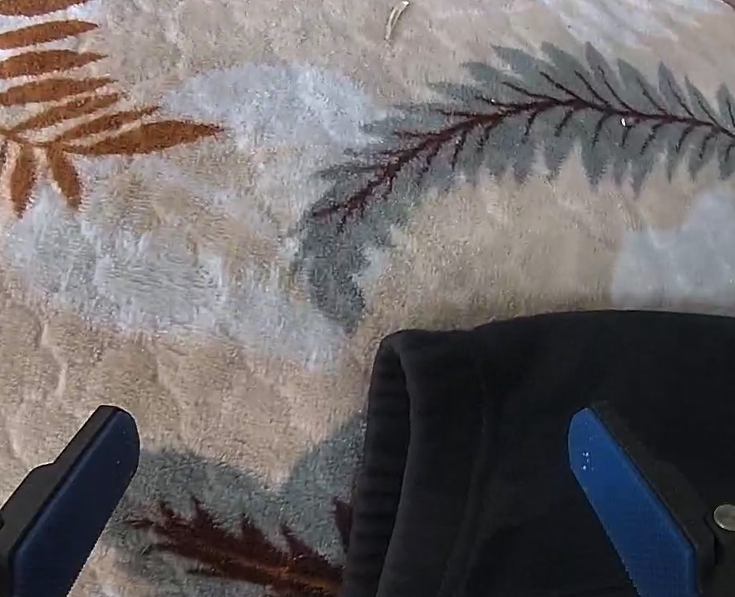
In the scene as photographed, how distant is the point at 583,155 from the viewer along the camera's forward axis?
0.603 feet

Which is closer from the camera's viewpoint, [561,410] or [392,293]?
[561,410]

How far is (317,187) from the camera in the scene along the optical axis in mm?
169

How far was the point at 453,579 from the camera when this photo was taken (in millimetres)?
142

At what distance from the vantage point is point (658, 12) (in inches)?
8.14

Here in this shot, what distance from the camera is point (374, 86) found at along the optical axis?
6.98 inches

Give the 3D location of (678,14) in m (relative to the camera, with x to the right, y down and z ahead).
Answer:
(0.171, -0.149, 0.208)

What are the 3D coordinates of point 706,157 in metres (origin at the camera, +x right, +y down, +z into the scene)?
(0.160, -0.062, 0.195)

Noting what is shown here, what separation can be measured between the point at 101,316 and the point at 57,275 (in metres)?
0.022

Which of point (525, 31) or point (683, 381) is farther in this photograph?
point (525, 31)

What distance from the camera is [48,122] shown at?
0.519 feet

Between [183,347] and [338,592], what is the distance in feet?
0.319

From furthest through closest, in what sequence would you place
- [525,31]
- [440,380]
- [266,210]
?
[525,31] > [266,210] > [440,380]

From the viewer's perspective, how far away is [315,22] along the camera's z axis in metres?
0.178

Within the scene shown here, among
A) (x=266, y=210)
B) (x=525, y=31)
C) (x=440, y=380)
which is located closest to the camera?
(x=440, y=380)

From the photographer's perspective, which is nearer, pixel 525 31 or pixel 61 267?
pixel 61 267

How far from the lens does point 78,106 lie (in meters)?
0.161

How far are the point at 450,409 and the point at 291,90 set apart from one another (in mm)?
122

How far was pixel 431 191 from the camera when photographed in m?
0.175

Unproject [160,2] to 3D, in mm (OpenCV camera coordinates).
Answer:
(-84, -119, 170)

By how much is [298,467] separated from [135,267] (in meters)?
0.085

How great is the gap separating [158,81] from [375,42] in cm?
8.4

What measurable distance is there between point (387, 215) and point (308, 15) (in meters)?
0.088
